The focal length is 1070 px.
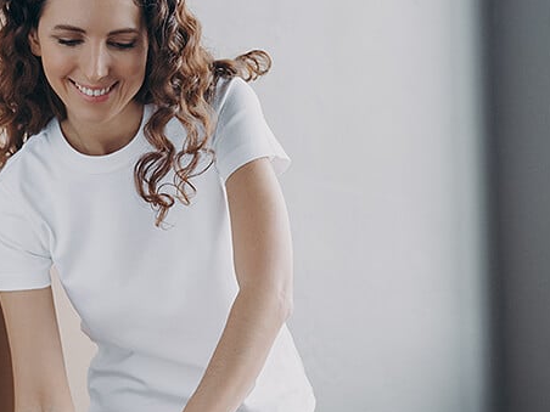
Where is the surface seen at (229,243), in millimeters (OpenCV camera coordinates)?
(-49, 41, 1146)

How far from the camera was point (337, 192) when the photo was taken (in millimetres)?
2187

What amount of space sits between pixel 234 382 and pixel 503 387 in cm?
166

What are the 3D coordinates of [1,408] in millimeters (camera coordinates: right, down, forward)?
(-324, 241, 1260)

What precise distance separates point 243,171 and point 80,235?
7.7 inches

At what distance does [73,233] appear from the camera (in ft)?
3.72

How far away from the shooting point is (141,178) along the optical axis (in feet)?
3.60

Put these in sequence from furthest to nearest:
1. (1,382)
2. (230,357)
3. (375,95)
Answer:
(375,95), (1,382), (230,357)

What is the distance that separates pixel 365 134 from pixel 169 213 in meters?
1.20

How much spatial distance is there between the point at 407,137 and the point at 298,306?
53 centimetres

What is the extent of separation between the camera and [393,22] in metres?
2.39

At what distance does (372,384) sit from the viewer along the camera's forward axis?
7.14 ft

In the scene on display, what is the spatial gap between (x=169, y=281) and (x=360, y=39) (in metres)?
1.30

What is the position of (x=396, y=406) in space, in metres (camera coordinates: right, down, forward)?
(0.25, 0.42, 2.22)

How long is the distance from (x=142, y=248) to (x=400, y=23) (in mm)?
1427

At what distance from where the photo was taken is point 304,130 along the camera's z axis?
2.14m

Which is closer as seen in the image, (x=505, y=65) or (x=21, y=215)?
(x=21, y=215)

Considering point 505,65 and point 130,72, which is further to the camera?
point 505,65

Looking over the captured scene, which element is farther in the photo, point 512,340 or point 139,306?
point 512,340

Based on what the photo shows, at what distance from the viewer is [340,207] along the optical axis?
7.17 ft

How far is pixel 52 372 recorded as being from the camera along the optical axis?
1109 mm

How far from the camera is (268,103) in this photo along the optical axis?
2.08 metres

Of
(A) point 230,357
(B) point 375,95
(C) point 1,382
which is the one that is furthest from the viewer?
(B) point 375,95
